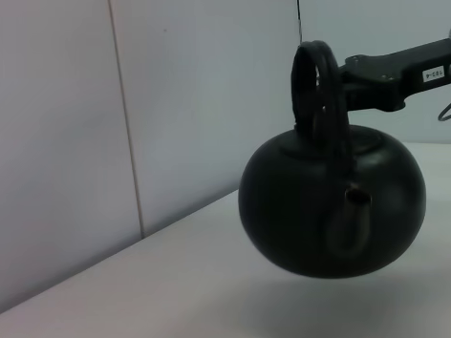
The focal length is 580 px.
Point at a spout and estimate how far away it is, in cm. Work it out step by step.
Position in the image: (348, 233)
Edge pixels: (336, 255), (367, 193)
Size in pixels = √((367 - 336)² + (255 - 193)²) = 69 px
True size ≈ 4.4 cm
Depth = focal length · true size / size in pixels = 580 · 4.4 / 69 = 37.0 cm
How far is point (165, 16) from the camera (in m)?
0.660
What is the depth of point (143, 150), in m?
0.633
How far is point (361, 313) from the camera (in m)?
0.419
